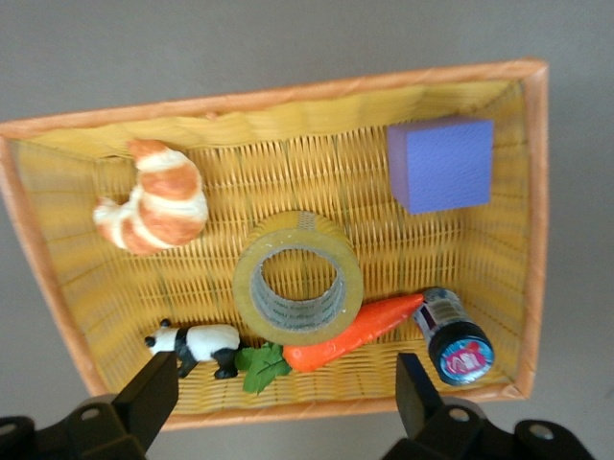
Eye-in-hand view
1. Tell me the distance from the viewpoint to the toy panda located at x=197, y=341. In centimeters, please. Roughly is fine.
35 cm or so.
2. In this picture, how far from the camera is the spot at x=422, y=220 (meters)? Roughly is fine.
About 0.34 m.
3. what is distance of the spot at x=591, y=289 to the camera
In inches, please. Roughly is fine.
Roughly 15 in.
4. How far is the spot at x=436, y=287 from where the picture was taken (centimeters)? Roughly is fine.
Close to 36 cm.
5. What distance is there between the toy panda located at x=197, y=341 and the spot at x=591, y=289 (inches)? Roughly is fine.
Around 16 in, point to point.
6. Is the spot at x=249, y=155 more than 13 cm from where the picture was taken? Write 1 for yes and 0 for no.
1
